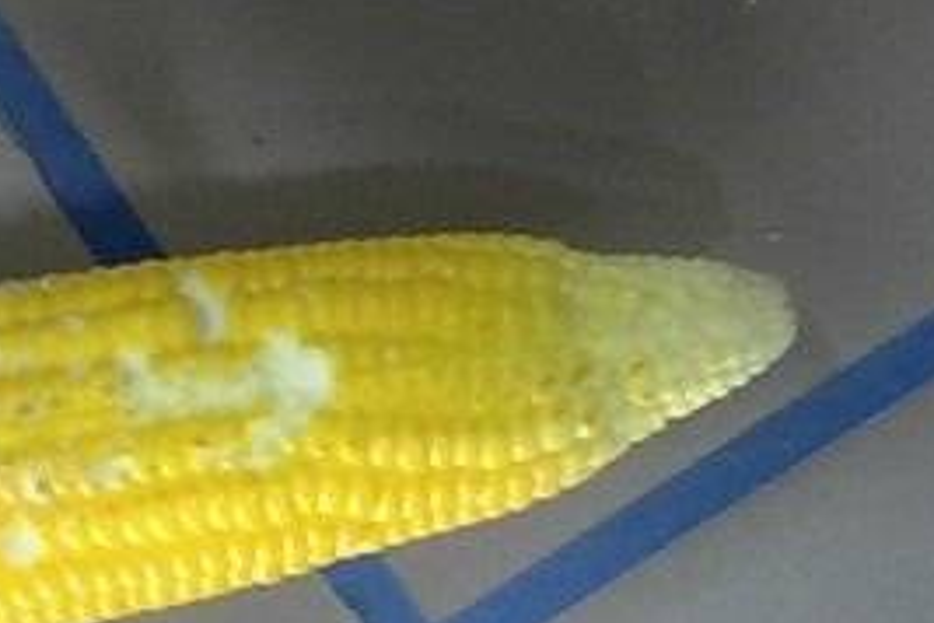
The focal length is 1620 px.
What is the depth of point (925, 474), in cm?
27.6
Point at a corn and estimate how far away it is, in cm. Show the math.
Position in the image: (117, 435)
Edges: (114, 272), (184, 604)
Span in the image = √((184 - 114)² + (604 - 272)²) = 339 px
Physical span ≈ 4.8 cm
Distance = focal length · physical span / span in the image = 1620 · 4.8 / 339 = 22.9 cm
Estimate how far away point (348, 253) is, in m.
0.238
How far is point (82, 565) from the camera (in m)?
0.224
